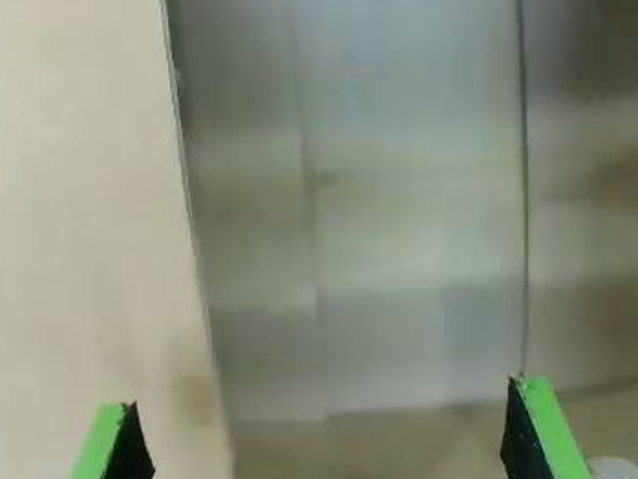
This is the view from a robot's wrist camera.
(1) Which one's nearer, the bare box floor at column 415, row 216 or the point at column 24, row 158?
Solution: point at column 24, row 158
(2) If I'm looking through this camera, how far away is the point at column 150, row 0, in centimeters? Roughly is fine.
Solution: 15
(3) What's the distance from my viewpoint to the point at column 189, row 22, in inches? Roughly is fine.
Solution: 11
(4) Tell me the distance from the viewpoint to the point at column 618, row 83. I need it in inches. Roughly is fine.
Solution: 11
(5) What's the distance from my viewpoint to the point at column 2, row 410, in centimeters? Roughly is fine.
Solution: 22
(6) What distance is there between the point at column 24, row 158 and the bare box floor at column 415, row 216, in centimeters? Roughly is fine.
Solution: 18
